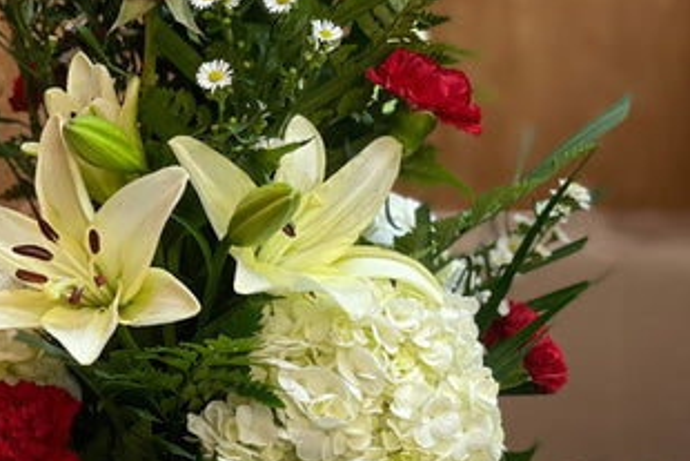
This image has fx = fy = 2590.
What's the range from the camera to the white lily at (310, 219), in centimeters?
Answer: Roughly 129.5 cm.
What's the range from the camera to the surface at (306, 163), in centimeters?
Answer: Roughly 128.6 cm.
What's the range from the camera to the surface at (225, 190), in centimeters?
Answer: Roughly 125.7 cm.
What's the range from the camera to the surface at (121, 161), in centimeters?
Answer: Roughly 126.4 cm.
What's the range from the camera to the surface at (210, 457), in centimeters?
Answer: Roughly 128.3 cm.
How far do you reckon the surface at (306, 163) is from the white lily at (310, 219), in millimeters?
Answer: They're about 29 mm apart.
